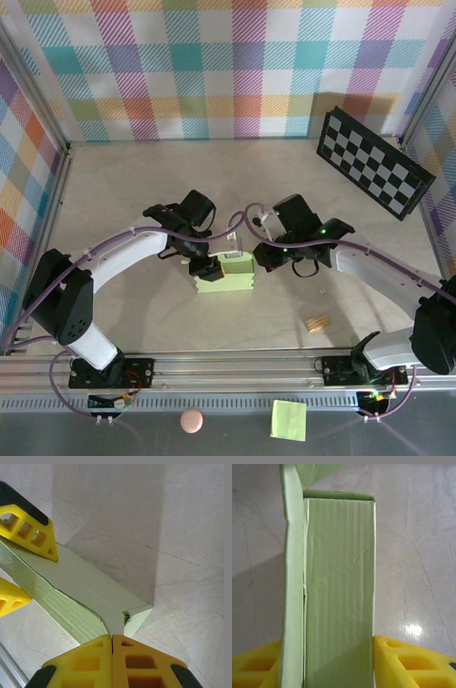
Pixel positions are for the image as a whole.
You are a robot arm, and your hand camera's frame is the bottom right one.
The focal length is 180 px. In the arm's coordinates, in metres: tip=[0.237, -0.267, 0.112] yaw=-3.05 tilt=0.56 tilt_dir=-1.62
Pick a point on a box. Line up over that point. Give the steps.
Box: at (338, 594)
Where the gripper would land: (336, 645)
Offset right in the picture ≈ 0.000 m
Offset up in the picture ≈ 0.026 m
Picture right, in the arm's axes = (cos(yaw), sin(yaw)) = (cos(-3.05), sin(-3.05)) = (-0.996, -0.091)
Picture up, in the arm's axes = (-sin(yaw), cos(yaw)) = (0.091, -0.996)
Move = offset right * picture right + offset up * picture up = 0.000 * (-0.996, -0.091) + 0.026 * (0.091, -0.996) = (0.002, -0.026) m
Goal = tip + move = (0.237, -0.267) + (0.002, -0.026) = (0.239, -0.293) m
Distance to move = sqrt(0.002^2 + (-0.026)^2) = 0.026 m
Lined up already (within 0.02 m)? 0.026 >= 0.02, so no
